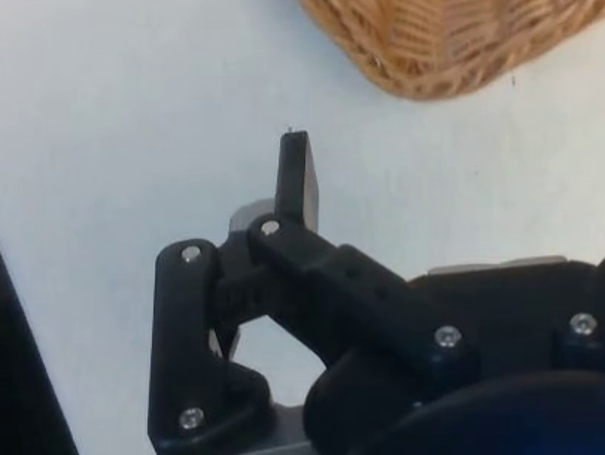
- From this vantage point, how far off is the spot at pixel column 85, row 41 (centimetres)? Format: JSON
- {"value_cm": 46.0}
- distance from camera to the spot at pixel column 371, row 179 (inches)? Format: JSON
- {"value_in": 18.8}
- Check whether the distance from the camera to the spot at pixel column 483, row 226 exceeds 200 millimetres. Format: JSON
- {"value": true}
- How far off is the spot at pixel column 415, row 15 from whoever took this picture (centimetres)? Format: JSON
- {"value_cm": 38.2}
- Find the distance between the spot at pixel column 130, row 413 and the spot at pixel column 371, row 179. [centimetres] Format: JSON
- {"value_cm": 25.4}
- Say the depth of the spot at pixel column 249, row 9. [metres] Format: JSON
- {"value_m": 0.435}
